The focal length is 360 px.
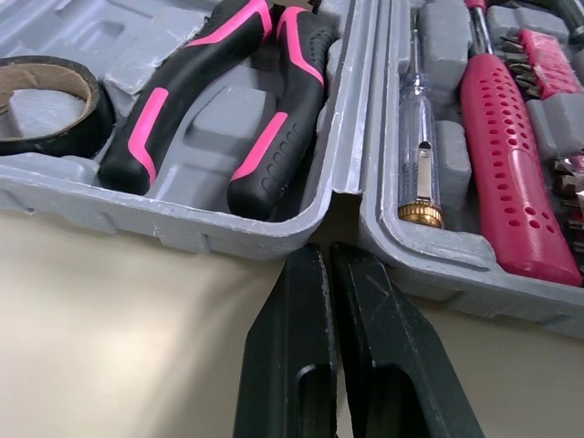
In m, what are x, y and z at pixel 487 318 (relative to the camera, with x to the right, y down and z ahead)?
(0.051, 0.026, 0.093)

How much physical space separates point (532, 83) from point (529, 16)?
0.048m

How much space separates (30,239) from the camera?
9.4cm

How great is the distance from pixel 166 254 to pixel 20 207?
0.039 meters

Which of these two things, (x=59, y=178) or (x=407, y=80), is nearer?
(x=59, y=178)

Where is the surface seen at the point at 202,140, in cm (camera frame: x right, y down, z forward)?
(-2.7, -2.4, 10.8)

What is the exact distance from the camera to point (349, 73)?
0.377 feet

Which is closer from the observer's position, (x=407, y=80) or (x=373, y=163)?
(x=373, y=163)

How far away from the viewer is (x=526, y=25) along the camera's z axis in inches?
6.04

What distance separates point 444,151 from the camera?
11.3 cm

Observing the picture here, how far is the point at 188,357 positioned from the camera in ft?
0.272

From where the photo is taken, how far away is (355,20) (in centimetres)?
13.5

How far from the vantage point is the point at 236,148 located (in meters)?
0.107

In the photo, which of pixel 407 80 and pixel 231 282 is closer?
pixel 231 282

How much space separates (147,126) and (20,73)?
50 millimetres

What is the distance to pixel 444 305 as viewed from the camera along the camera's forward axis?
9.2 cm

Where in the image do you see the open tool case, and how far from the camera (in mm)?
(182, 227), 82 mm

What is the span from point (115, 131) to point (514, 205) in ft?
0.384
